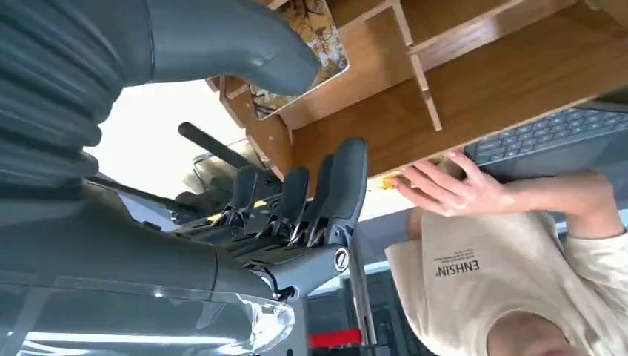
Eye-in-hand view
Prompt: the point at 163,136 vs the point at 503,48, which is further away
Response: the point at 163,136

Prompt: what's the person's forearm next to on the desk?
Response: it's next to a dark keyboard.

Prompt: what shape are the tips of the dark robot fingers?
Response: they're rounded at the ends.

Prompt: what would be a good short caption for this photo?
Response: robot hand near a wooden shelf and a person

